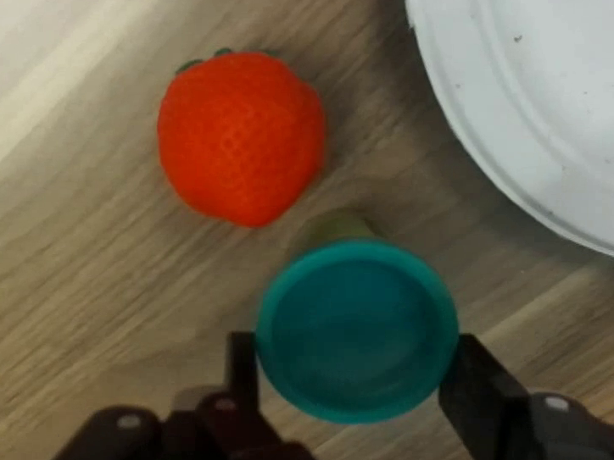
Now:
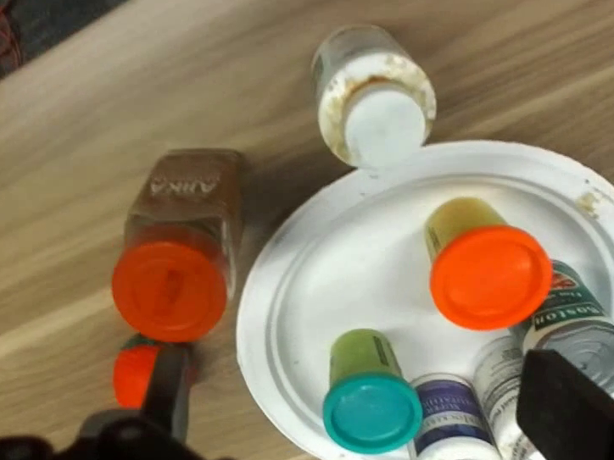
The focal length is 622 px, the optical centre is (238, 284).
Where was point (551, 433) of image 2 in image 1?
on the gripper
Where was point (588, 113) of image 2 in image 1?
out of view
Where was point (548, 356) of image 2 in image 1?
on the gripper
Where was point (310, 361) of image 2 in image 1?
[536, 48]
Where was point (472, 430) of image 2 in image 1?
out of view
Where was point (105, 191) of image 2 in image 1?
out of view
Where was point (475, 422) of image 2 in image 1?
out of view
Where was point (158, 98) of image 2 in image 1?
out of view
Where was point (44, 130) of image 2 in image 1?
out of view
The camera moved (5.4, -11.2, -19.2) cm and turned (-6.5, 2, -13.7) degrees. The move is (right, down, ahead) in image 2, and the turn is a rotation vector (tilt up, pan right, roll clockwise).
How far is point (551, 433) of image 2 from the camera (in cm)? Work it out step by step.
Same point in image 1: it moves with the camera, so can't triangulate
Estimated depth ≈ 14.4 cm
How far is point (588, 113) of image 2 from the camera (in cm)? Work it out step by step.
Same point in image 1: out of view, so can't triangulate
Estimated depth ≈ 29.1 cm
